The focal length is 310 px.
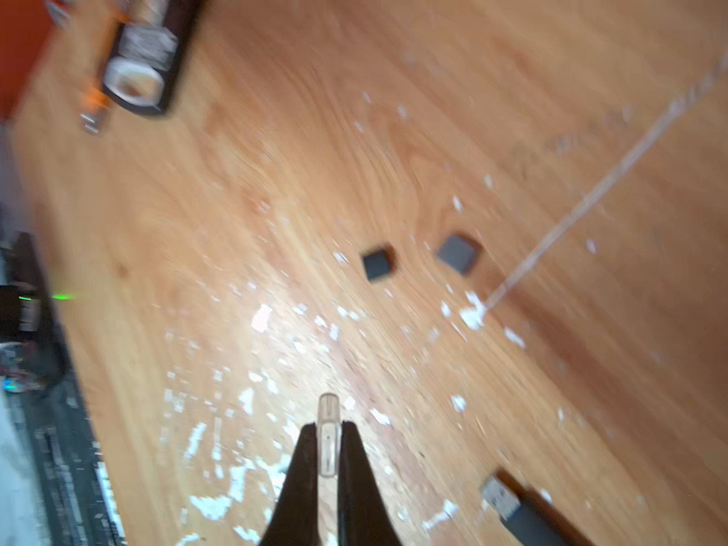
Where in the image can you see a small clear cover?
(327,443)

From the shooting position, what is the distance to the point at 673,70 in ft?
0.50

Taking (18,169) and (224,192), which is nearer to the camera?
(224,192)

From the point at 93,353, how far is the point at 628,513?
421 millimetres

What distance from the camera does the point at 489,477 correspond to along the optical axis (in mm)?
167

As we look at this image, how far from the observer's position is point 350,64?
209mm

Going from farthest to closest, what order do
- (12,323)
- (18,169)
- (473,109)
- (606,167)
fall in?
(18,169), (12,323), (473,109), (606,167)

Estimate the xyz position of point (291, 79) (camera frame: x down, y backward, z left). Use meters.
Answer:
(-0.137, -0.225, 0.056)

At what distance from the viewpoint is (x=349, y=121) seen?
0.678 feet

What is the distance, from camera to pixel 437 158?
0.18 m

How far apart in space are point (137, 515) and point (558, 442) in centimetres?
33.2

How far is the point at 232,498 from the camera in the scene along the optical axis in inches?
8.64

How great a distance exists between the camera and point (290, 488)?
69 mm

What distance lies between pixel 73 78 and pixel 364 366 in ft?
1.61

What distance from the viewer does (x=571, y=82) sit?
166 mm

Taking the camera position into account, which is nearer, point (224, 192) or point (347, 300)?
point (347, 300)

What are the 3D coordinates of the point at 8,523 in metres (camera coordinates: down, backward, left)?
(0.282, -0.327, 0.428)

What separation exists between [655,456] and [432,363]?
0.10m
